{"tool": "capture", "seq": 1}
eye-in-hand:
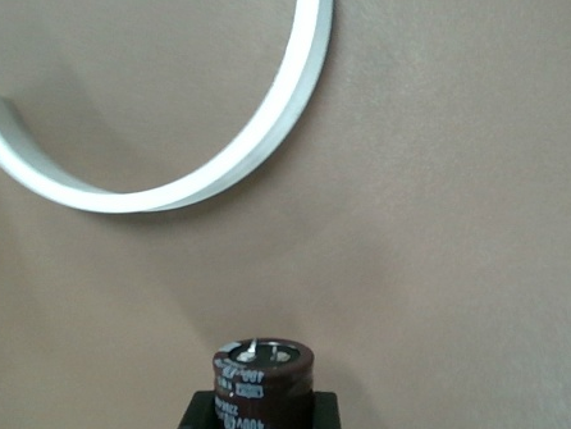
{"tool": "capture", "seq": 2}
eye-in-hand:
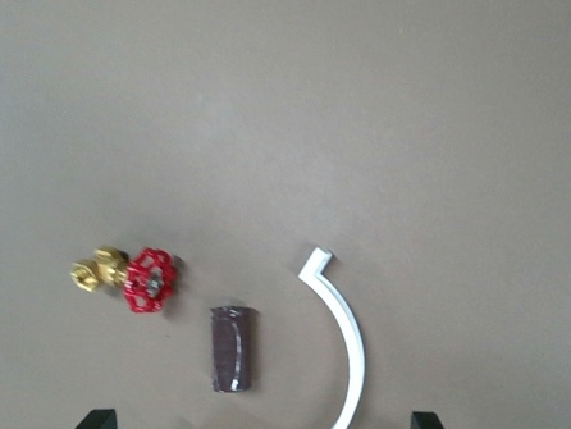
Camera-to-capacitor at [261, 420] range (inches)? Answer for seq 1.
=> 5
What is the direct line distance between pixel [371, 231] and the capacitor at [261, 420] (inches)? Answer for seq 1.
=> 3
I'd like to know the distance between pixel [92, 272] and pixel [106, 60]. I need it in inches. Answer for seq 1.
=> 4
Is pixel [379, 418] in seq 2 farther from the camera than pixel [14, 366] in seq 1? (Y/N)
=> Y
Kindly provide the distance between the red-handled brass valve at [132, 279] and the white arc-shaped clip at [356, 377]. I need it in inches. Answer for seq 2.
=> 7
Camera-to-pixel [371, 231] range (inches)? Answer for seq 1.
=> 8
